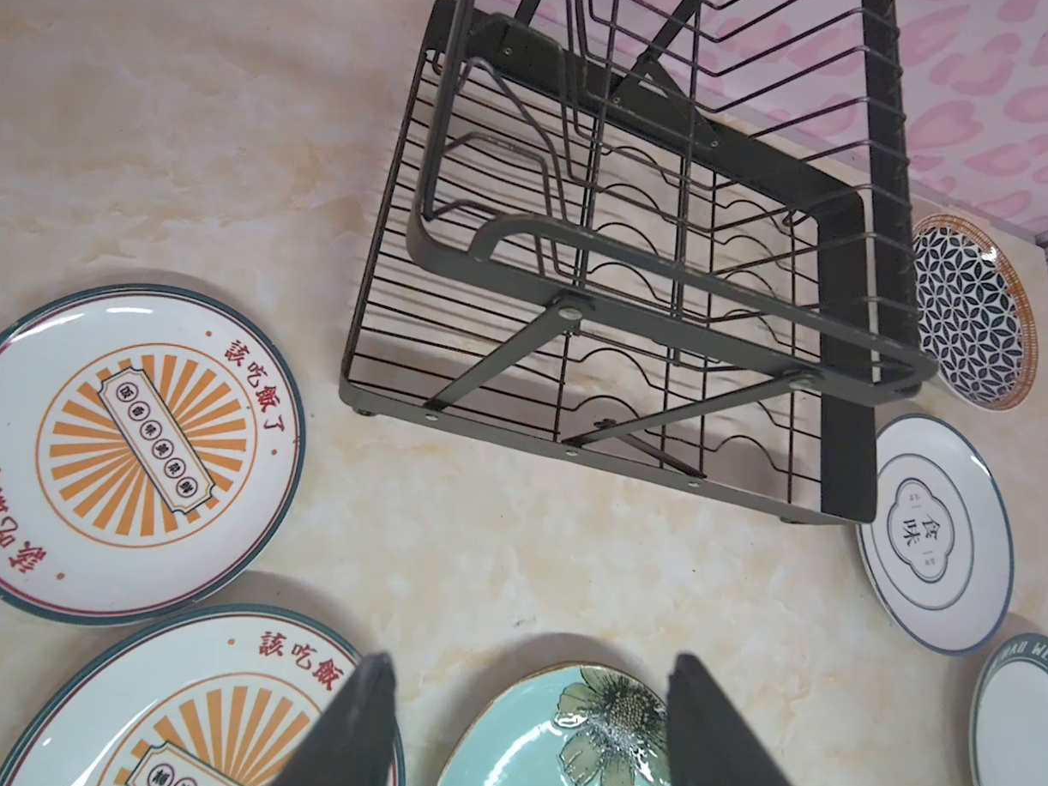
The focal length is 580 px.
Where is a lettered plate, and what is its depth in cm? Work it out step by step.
Position in the image: (116, 454)
Opposite edges: (77, 294), (157, 613)
Apparent span = sqrt((157 - 77)^2 + (613 - 294)^2) = 329 px
Physical span: about 17.8 cm
Distance = focal length * physical span / apparent span = 580 * 17.8 / 329 = 31.4 cm
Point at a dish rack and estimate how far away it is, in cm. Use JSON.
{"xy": [728, 225], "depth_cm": 52.3}
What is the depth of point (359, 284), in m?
0.413
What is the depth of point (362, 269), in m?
0.416
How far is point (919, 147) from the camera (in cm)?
65.8
